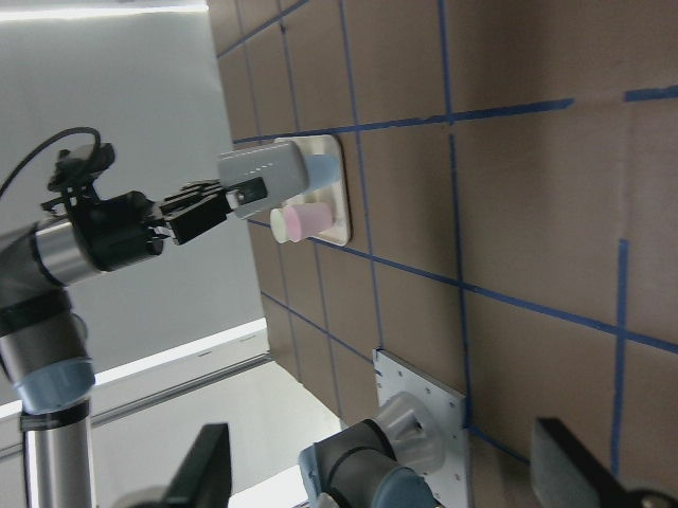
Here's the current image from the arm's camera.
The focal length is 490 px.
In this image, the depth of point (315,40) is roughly 90.6 cm.
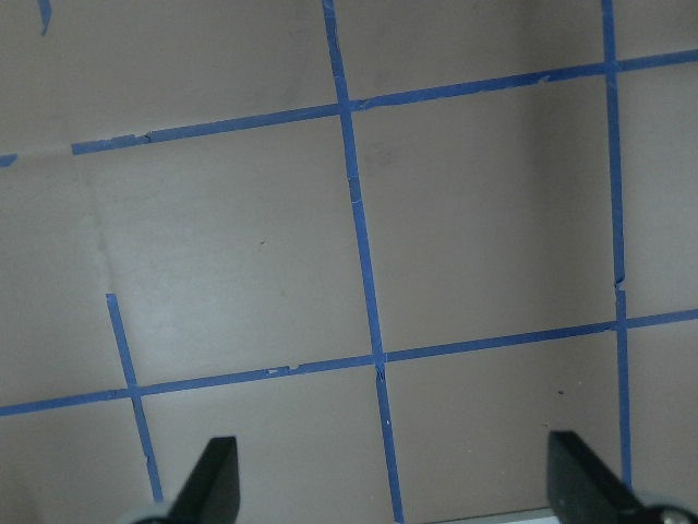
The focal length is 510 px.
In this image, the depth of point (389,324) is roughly 49.4 cm.
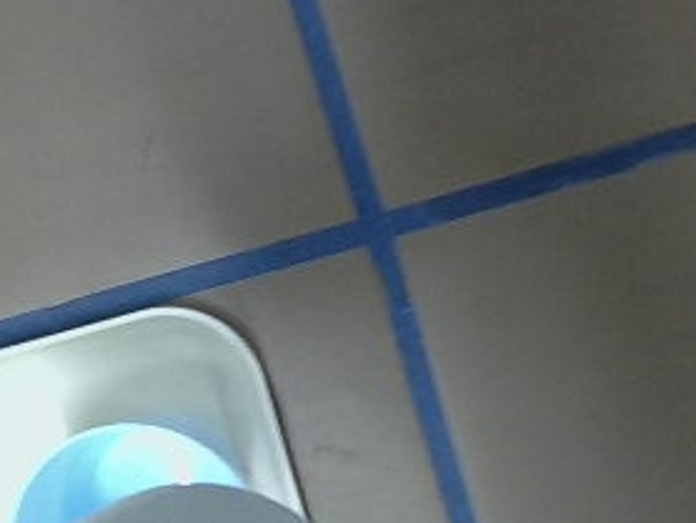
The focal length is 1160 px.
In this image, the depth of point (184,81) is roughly 41.8 cm.
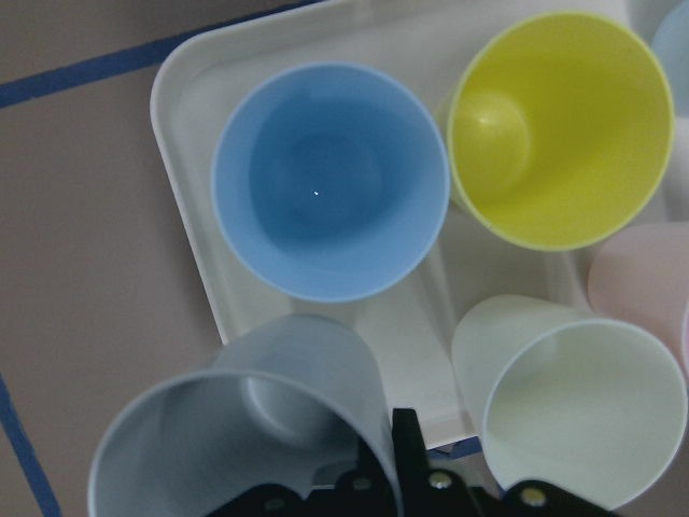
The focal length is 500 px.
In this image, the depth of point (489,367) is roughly 18.4 cm.
